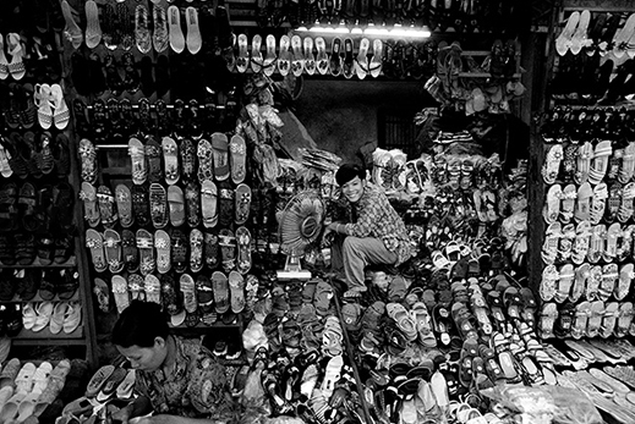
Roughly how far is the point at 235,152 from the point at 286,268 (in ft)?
3.76

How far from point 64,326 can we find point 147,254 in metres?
0.80

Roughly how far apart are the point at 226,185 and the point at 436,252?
1.89 metres

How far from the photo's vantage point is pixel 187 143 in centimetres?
341

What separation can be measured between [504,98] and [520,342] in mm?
2023

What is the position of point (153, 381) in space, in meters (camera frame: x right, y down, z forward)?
(-0.74, 0.77, 2.19)

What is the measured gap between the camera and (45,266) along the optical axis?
11.6 ft

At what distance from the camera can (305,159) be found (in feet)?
13.9

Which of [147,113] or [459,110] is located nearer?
[147,113]

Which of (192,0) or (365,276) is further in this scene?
(365,276)

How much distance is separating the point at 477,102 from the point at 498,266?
4.64ft

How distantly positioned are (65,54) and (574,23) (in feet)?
11.8

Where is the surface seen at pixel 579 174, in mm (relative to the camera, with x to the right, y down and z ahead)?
(1975, -286, 3643)

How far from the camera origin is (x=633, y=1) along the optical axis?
3.47m

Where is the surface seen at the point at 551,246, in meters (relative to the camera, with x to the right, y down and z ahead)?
(1.79, 0.26, 3.70)

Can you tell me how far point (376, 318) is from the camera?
11.8 ft

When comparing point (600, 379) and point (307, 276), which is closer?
point (600, 379)

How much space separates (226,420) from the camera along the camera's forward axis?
7.08 feet

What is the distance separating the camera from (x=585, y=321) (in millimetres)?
3698

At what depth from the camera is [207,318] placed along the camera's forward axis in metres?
3.64

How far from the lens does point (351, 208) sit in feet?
13.4
